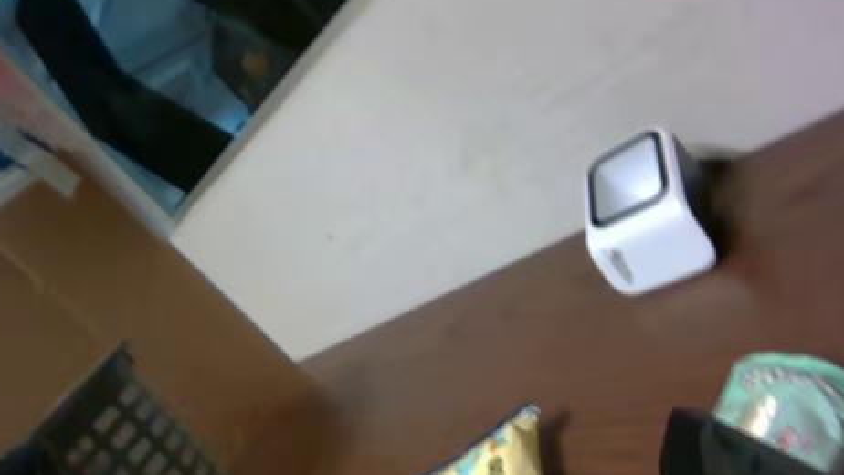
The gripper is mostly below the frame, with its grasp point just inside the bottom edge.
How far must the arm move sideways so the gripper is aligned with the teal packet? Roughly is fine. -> Right 21 cm.
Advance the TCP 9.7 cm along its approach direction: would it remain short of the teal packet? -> Yes.
